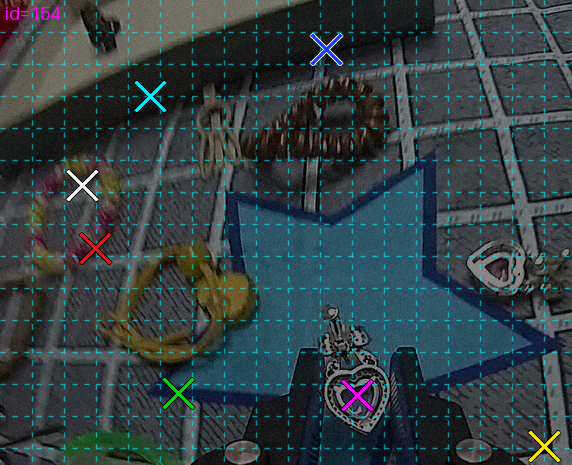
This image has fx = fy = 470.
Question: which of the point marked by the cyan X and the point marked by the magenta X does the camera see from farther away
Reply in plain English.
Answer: The point marked by the cyan X is the more distant one.

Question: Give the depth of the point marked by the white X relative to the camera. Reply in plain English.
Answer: Roughly 9.3 inches.

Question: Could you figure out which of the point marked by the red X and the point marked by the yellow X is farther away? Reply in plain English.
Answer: The point marked by the red X sits farther back.

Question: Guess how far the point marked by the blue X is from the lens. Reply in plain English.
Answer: I'd say 8.9 inches.

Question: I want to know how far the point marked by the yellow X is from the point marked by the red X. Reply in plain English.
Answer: They're about 7.7 inches apart.

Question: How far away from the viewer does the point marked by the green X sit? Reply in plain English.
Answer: Looks like 6.1 inches.

